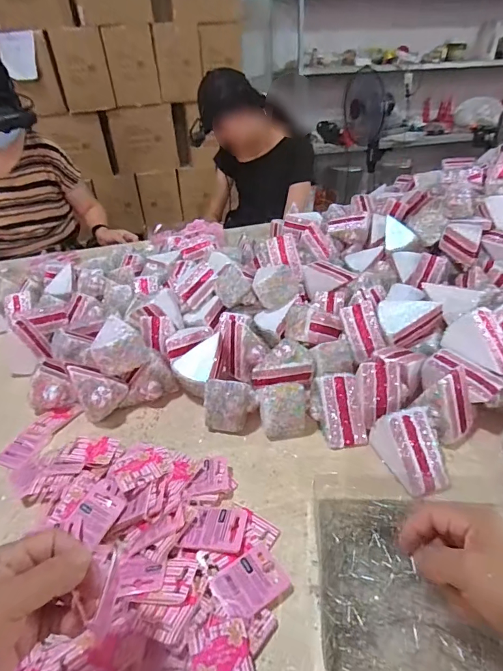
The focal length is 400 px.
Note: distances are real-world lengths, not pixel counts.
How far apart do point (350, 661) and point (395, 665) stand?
34 millimetres

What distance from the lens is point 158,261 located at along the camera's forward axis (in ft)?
3.077

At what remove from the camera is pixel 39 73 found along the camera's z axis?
7.318 feet

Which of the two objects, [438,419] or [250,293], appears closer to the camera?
[438,419]

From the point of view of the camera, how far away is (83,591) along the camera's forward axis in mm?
278

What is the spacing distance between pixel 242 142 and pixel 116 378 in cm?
131.2

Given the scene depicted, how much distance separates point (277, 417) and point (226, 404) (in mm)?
69

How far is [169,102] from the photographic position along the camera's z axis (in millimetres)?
2443

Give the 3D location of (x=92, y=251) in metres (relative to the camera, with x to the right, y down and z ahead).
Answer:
(-0.467, -0.245, 1.173)

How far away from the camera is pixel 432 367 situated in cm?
53.6

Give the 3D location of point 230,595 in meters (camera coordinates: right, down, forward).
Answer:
(-0.018, 0.232, 0.357)

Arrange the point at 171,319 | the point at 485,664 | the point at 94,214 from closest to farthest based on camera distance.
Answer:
the point at 485,664 → the point at 171,319 → the point at 94,214

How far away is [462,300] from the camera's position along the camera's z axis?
60.0 cm

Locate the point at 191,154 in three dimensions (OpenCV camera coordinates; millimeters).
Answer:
(-387, -1174, 2597)

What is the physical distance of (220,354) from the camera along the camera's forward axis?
1.959 ft

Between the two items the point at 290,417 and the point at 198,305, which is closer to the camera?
the point at 290,417

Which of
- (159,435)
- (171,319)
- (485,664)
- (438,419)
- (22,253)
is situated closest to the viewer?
(485,664)

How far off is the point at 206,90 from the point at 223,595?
162.0 centimetres

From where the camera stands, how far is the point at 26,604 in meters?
0.231

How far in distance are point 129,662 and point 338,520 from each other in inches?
8.65

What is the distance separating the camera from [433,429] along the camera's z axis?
467mm

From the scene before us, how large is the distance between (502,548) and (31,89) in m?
2.870

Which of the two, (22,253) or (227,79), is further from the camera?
(227,79)
